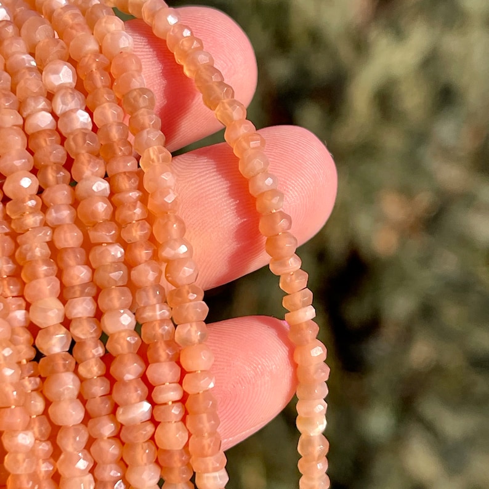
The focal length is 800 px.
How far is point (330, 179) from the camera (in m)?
0.113
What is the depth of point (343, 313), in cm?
13.0
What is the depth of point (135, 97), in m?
0.098
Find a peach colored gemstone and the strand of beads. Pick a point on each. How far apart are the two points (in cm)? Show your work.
Peach colored gemstone: pixel (66, 412), depth ≈ 9.3 cm
Strand of beads: pixel (62, 238), depth ≈ 9.5 cm
Gap across the image ≈ 2.0 cm
Depth gap = 9.5 - 9.3 = 0.2 cm
Total distance = √(gap across the image² + depth gap²) = √(2.0² + 0.2²) = 2.0 cm
